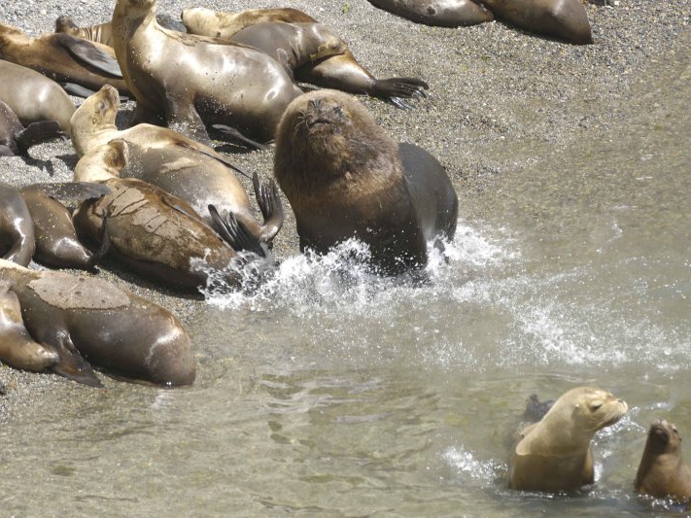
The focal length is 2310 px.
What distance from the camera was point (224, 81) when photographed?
56.1 ft

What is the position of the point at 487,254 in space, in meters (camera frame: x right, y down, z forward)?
(0.86, -0.03, 14.06)

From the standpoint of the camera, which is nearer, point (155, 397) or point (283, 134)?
point (155, 397)

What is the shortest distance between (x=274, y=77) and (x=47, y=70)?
217 centimetres

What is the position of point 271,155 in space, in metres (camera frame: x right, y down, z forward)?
(-0.54, -0.75, 16.78)

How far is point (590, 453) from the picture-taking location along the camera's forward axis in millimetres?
8576

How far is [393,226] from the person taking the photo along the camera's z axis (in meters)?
13.2

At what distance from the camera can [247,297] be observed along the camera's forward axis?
1301cm

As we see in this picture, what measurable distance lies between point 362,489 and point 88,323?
294 cm

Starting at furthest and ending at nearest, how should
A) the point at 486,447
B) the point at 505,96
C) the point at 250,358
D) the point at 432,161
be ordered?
the point at 505,96 → the point at 432,161 → the point at 250,358 → the point at 486,447

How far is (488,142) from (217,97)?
2.07 m

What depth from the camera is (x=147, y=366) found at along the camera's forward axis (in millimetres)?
10893

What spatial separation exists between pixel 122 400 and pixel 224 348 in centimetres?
134

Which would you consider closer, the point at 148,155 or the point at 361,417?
the point at 361,417

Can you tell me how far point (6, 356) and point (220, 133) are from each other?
658cm

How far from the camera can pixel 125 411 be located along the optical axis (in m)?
10.2

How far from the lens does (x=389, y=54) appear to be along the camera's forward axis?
67.0 ft

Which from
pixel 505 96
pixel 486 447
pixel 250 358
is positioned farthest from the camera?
pixel 505 96

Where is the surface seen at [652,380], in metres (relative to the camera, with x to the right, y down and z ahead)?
(1.37, 0.54, 10.36)

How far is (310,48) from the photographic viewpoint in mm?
19342

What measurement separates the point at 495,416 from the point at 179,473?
1554 mm

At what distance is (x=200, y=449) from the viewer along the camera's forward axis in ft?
30.7

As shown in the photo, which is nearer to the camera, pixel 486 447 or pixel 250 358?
pixel 486 447
